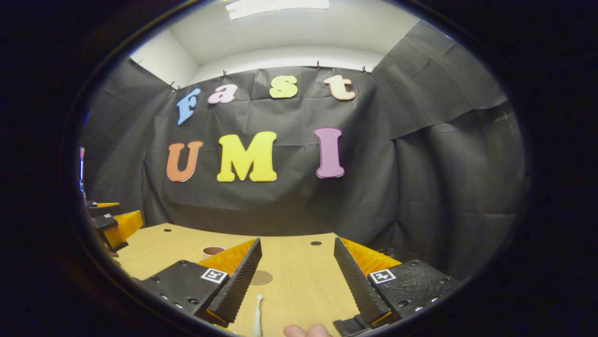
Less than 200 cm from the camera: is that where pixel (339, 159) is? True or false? true
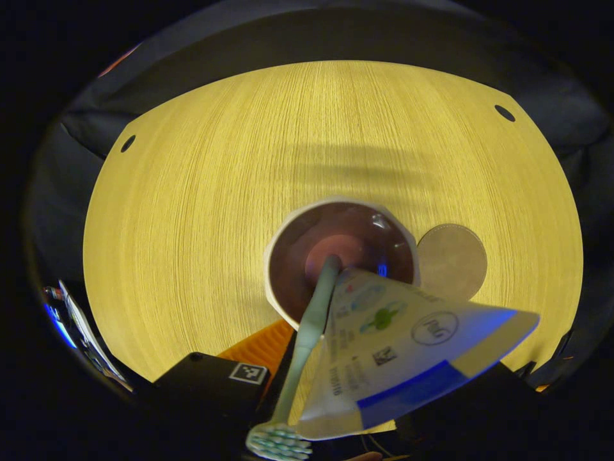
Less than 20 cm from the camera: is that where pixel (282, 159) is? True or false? false
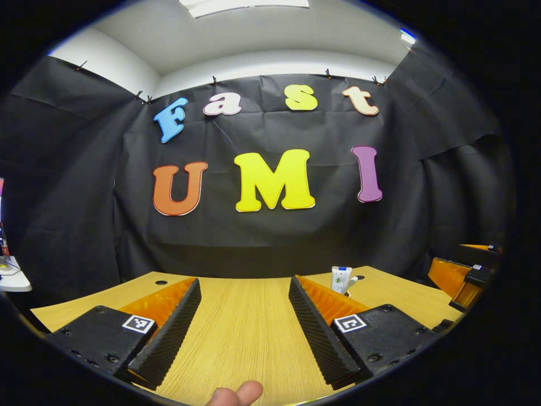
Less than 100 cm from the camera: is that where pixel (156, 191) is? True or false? true
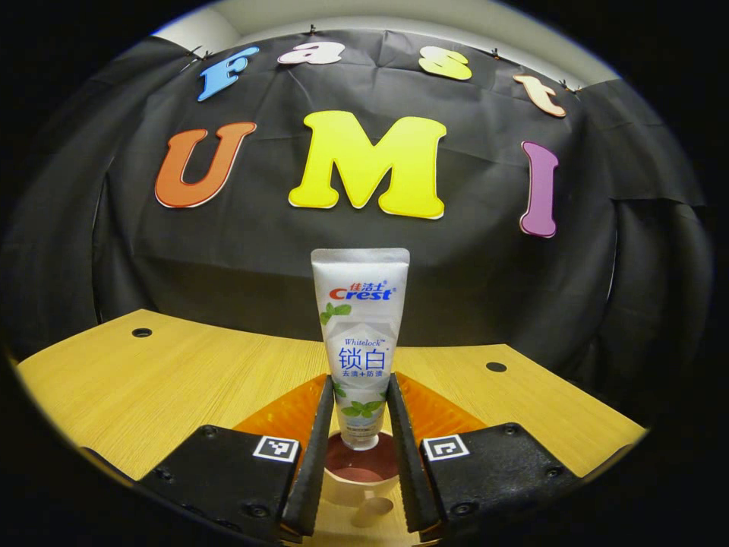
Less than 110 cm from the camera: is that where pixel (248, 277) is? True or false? true
